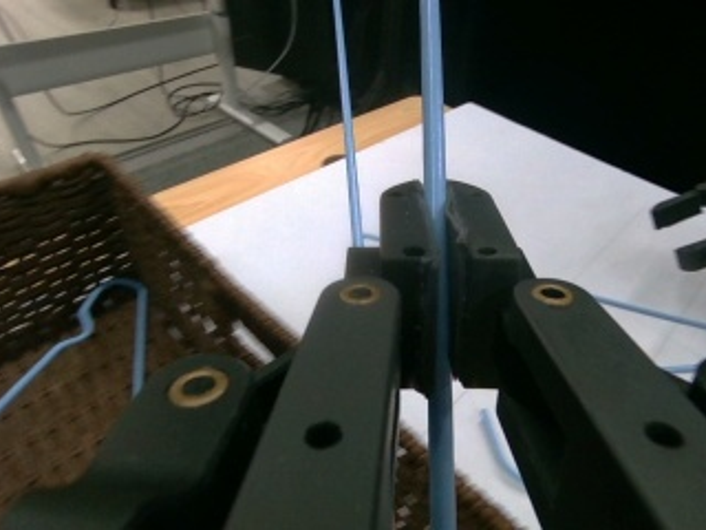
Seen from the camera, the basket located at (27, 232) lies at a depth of 33.3 centimetres.
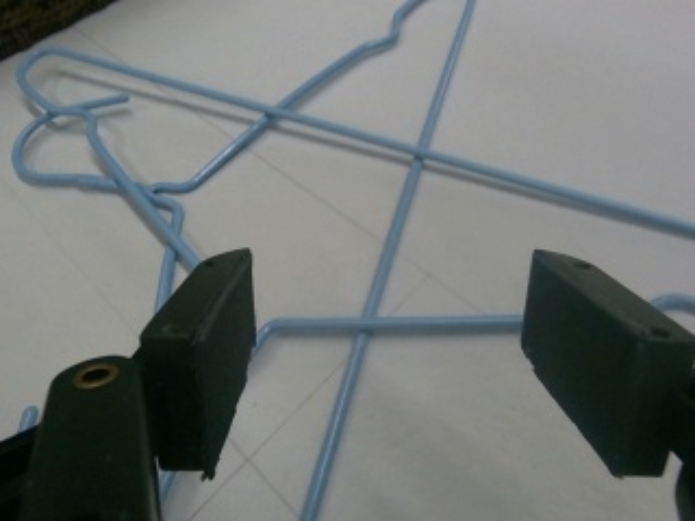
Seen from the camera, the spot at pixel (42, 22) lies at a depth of 28.8 centimetres.
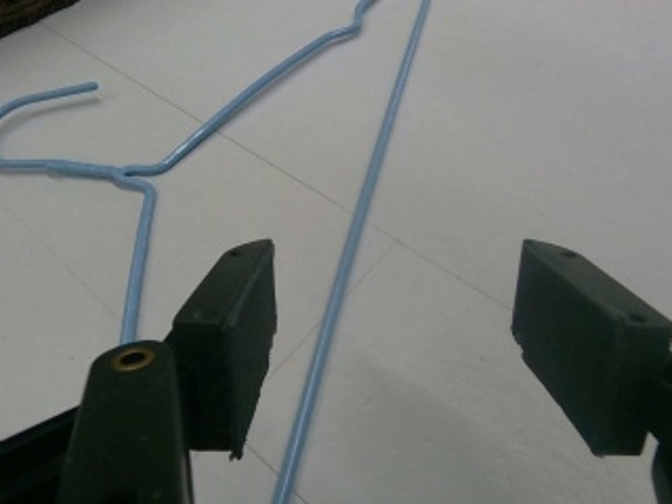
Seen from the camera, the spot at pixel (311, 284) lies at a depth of 17.6 centimetres.
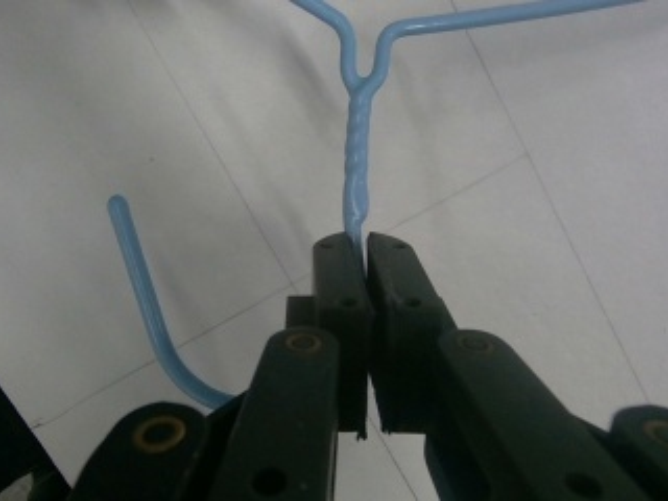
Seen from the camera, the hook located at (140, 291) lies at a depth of 15.5 centimetres.
